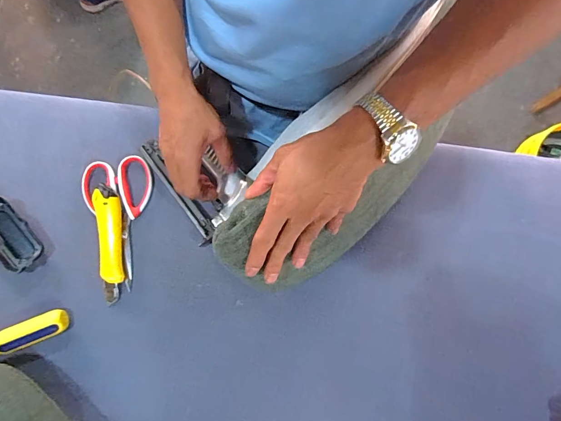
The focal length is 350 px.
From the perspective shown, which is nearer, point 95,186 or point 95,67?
point 95,186

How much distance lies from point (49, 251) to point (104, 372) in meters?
0.184

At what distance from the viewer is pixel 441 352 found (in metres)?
0.507

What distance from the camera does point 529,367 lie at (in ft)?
1.687

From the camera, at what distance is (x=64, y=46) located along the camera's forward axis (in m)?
1.352

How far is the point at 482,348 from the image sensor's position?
1.697 ft

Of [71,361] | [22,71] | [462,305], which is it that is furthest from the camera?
[22,71]

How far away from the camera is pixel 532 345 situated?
52.3 cm

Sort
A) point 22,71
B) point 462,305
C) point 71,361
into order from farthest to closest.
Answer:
point 22,71 > point 462,305 > point 71,361

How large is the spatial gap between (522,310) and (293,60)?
1.571ft

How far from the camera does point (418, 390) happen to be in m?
0.491

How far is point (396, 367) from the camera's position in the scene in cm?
49.9

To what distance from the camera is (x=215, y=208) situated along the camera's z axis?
0.499 metres

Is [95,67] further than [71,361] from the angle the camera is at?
Yes

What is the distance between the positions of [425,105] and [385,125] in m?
0.036

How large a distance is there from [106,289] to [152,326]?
80mm

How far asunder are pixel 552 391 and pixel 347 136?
46.7 cm

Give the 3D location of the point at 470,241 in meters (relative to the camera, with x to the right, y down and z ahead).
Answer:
(0.279, 0.043, 0.555)

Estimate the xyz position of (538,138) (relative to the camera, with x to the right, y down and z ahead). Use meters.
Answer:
(0.727, -0.209, 1.048)

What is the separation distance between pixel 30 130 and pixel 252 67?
417mm

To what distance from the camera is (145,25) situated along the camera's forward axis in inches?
14.15

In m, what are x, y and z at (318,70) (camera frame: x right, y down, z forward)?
(0.037, -0.142, 0.350)

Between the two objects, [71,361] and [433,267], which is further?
[433,267]
